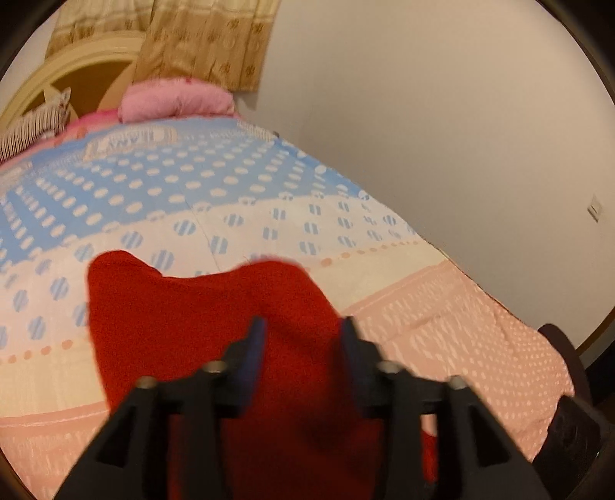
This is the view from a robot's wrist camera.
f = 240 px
Which is closest to the camera between point (477, 117) and point (376, 144)?
point (477, 117)
Which is closest to the camera between point (387, 203) and point (398, 123)?
point (398, 123)
Which is closest to the camera between point (306, 196) and point (389, 120)?
point (306, 196)
Point (175, 247): less than 18 inches from camera? (yes/no)
Yes.
Estimate how far point (398, 123) lies from point (477, 117) in the physical scene. Use inches. Round it. Digits only.
19
What distance separates point (175, 247) from point (387, 203), in inches? Round it. Digits only.
54
Please determine how far apart point (306, 196) and point (389, 120) are. Use inches. Round it. Digits only.
45
